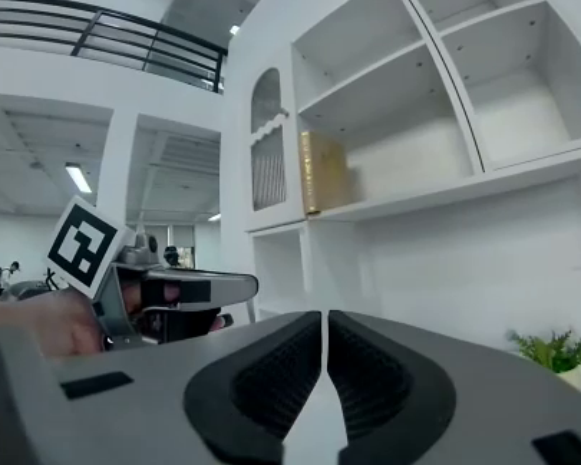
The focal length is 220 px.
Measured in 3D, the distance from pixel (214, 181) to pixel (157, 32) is 2.5m.
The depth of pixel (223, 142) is 1.9m.
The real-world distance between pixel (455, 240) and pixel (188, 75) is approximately 2.9m.
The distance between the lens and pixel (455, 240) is 0.5m.
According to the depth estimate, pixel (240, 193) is 1.6m from the camera.
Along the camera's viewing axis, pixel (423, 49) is 0.3m out.
